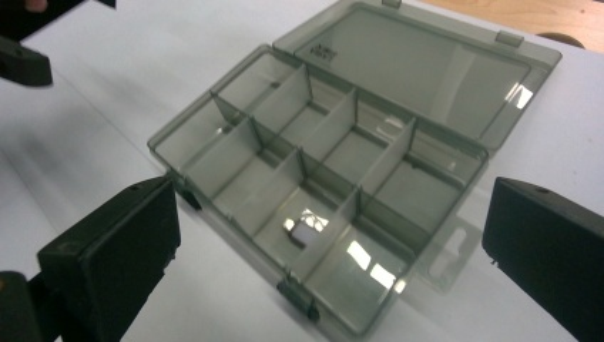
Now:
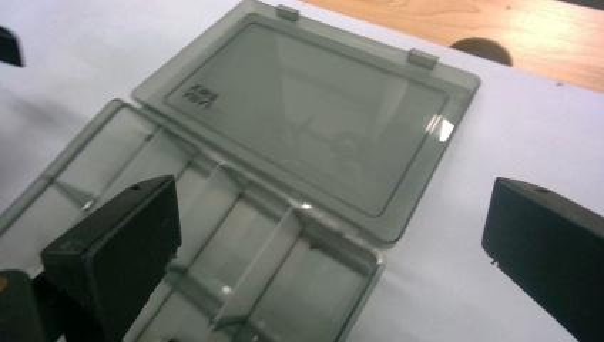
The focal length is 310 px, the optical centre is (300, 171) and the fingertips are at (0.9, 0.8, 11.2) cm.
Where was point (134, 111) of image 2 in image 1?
[274, 56]
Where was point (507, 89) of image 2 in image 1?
[584, 65]
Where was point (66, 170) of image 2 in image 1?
[224, 89]
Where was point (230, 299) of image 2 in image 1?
[366, 177]
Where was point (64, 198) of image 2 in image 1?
[216, 112]
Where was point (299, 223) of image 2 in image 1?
[408, 144]
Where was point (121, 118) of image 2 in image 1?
[264, 61]
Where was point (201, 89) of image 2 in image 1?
[323, 48]
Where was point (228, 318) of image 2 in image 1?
[363, 190]
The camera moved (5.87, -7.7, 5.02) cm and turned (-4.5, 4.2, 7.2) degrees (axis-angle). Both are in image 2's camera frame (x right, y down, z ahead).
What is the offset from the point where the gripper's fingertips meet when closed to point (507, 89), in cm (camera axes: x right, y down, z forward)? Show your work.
Match in image 1: (584, 65)
Lens distortion: small
With the camera's turn undone = (584, 65) rotated by (4.5, -4.2, -7.2) degrees = (537, 12)
Parallax in y = 12 − 89 = -77 px
Pixels from centre = 12 − 171 = -159 px
Depth = (focal length × move down − pixels from centre × move ahead) / parallax = (310 × (-7.7) − (-159) × 5.02) / (-77) = (-2387 − (-798.18)) / (-77) = -1588.82 / (-77) = 20.6 cm
Right of the camera ≈ 13.9 cm
Down from the camera ≈ -5.5 cm
Offset = (right, down, depth) − fingertips = (13.9, -5.5, 20.6) − (0.9, 0.8, 11.2) = (13.0, -6.3, 9.4) cm
Between the fingers? no
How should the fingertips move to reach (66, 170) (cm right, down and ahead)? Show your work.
Match in image 1: (224, 89)
Lens distortion: small
With the camera's turn undone = (224, 89) rotated by (4.5, -4.2, -7.2) degrees = (186, 72)
Parallax in x = 186 − 66 = 120 px
Pixels from centre = 186 − 300 = -114 px
Depth = (focal length × move right − pixels from centre × move ahead) / parallax = (310 × 5.87 − (-114) × 5.02) / 120 = (1819.7 − (-572.28)) / 120 = 2391.98 / 120 = 19.9 cm
Right of the camera ≈ -15.2 cm
Down from the camera ≈ -0.1 cm
Offset = (right, down, depth) − fingertips = (-15.2, -0.1, 19.9) − (0.9, 0.8, 11.2) = (-16.1, -0.9, 8.7) cm
Between the fingers? no
